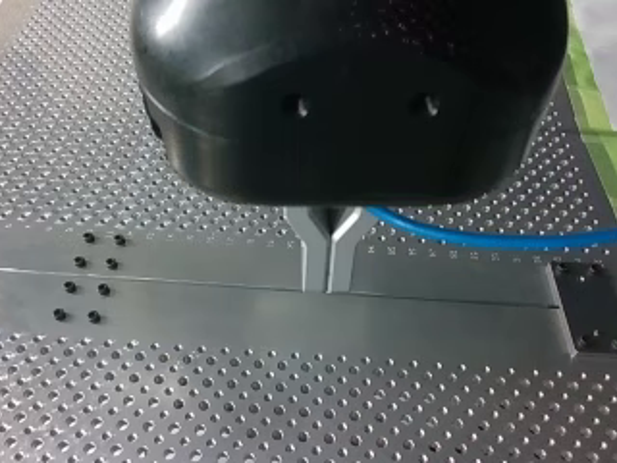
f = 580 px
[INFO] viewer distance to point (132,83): 29.2in
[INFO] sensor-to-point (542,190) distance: 25.5in
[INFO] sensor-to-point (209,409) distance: 17.9in
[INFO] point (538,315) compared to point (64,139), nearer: point (538,315)
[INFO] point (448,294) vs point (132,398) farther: point (448,294)
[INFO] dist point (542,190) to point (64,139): 21.1in
